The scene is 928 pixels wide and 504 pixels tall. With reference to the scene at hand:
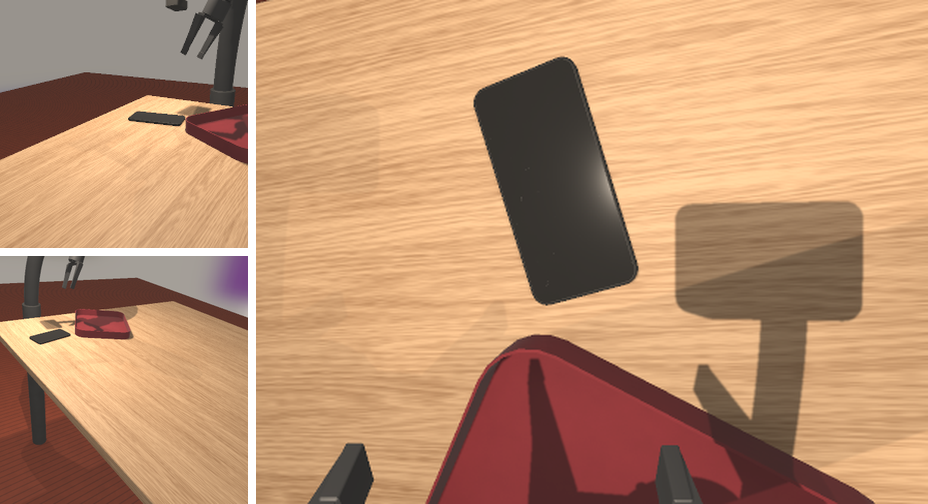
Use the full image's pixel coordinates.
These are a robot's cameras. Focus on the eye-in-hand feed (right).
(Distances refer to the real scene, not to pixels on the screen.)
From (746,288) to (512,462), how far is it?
0.209 m

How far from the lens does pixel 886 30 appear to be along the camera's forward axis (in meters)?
0.263

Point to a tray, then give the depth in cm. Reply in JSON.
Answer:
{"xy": [592, 499], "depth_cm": 32.4}

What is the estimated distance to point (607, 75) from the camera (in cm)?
29.1

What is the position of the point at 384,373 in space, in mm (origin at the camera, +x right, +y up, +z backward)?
(-164, -96, -345)

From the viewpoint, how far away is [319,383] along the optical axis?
0.356 metres

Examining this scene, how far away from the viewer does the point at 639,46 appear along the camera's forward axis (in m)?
0.286

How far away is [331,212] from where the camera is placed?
0.337 meters

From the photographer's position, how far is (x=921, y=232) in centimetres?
27.3

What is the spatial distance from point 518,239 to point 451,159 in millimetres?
78

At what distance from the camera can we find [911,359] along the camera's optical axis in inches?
11.10

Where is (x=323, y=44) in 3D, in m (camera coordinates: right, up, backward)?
(-0.205, 0.158, -0.322)

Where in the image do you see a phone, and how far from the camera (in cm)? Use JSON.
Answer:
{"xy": [555, 183], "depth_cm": 29.7}

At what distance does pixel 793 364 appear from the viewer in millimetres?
293

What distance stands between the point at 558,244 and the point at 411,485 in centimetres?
23.2
